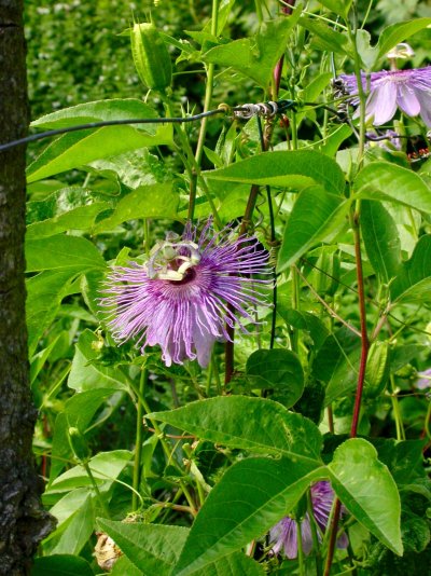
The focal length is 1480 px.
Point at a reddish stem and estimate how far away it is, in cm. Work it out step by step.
Pixel: (363, 328)
Endpoints: (355, 436), (357, 211)
Apparent size = sqrt((357 - 355)^2 + (436 - 211)^2) = 225 px
Actual size ≈ 9.2 cm
Distance from the camera = focal length * actual size / apparent size = 1480 * 9.2 / 225 = 60.5 cm
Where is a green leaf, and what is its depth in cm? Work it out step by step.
Pixel: (247, 426)
Endpoints: (150, 415), (320, 439)
Apparent size = sqrt((320 - 150)^2 + (439 - 415)^2) = 172 px
Actual size ≈ 6.5 cm
Distance from the camera = focal length * actual size / apparent size = 1480 * 6.5 / 172 = 55.9 cm
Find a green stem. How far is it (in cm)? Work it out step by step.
Pixel: (138, 441)
Endpoints: (134, 510), (142, 368)
Apparent size = sqrt((142 - 134)^2 + (510 - 368)^2) = 142 px
Actual size ≈ 6.8 cm
Distance from the camera = focal length * actual size / apparent size = 1480 * 6.8 / 142 = 70.9 cm
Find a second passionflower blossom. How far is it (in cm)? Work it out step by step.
Pixel: (186, 292)
Endpoints: (109, 327), (266, 258)
Apparent size = sqrt((266 - 109)^2 + (327 - 258)^2) = 171 px
Actual size ≈ 7.1 cm
Distance from the camera = focal length * actual size / apparent size = 1480 * 7.1 / 171 = 61.5 cm
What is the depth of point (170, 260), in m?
0.61
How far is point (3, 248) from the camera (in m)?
0.56
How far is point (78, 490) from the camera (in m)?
0.73
